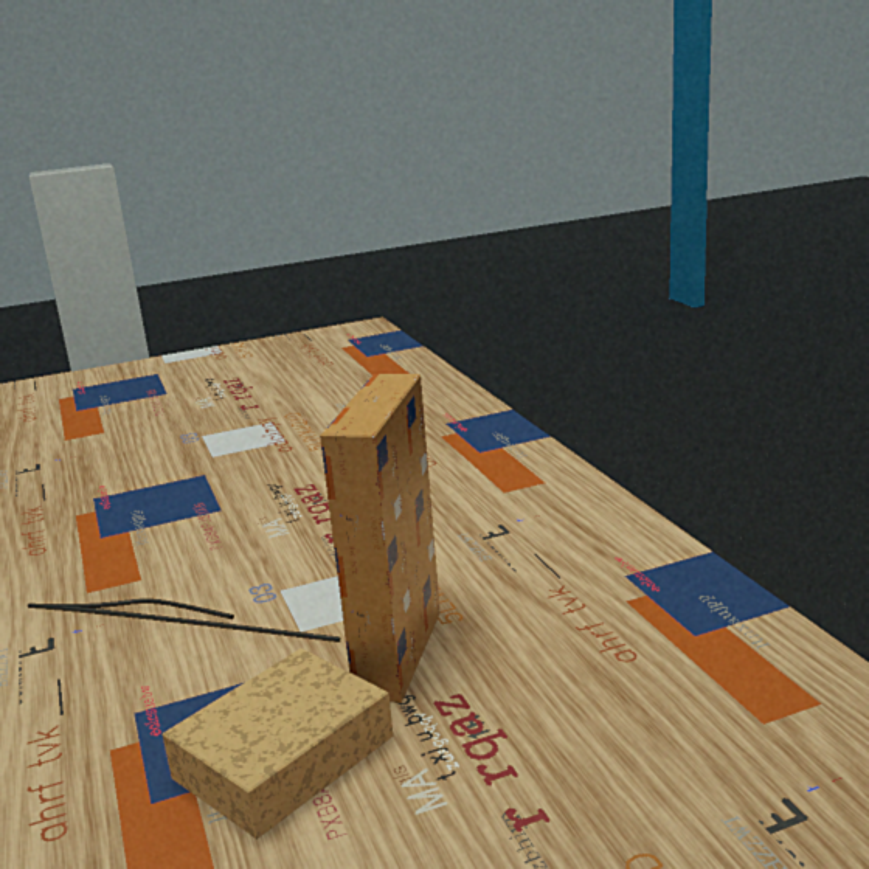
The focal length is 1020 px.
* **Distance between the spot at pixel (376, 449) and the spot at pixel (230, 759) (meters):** 0.148 m
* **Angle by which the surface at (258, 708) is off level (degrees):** 0°
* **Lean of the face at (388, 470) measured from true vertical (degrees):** 0°
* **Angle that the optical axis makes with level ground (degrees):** 22°
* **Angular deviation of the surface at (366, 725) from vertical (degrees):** 0°
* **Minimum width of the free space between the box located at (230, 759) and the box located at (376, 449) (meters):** 0.009 m
